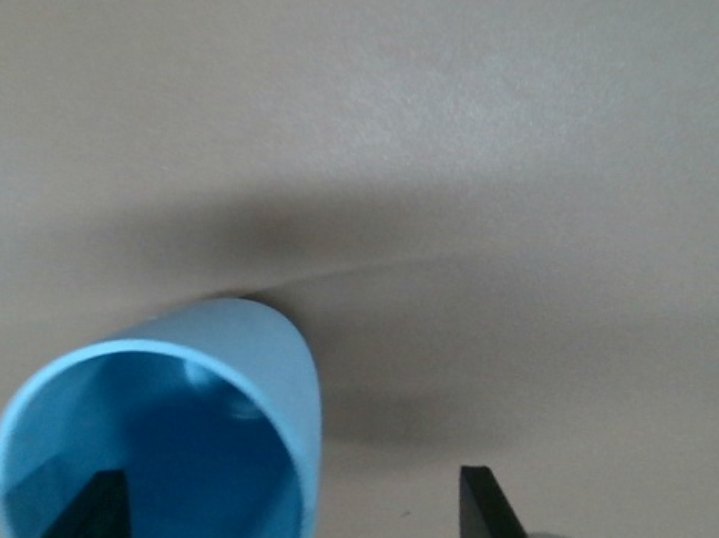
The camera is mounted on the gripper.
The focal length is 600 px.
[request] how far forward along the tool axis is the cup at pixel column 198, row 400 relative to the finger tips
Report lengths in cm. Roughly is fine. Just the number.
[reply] 8
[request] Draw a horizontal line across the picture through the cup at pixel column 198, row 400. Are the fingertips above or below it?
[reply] below
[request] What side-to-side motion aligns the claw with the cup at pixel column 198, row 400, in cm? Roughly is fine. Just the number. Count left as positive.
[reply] 4
